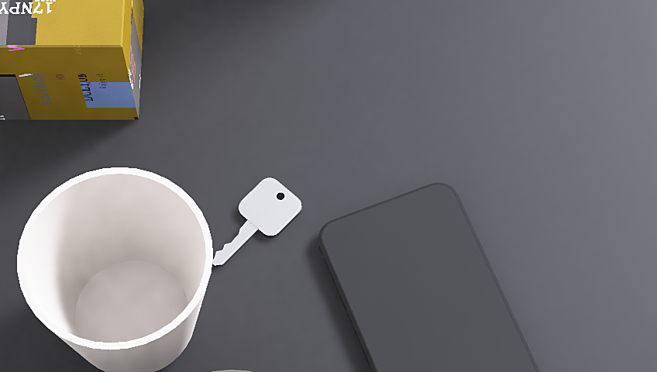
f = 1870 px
### Give an estimate of the distance between the cup at 118,267 and the key at 262,216.
About 0.073 metres, straight-line.

### how far away is the surface at 356,325 from the surface at 488,222
They're about 0.085 metres apart.

### Report the point-to-point distance between the surface at 404,351 and the surface at 346,294.
The distance is about 0.039 metres.

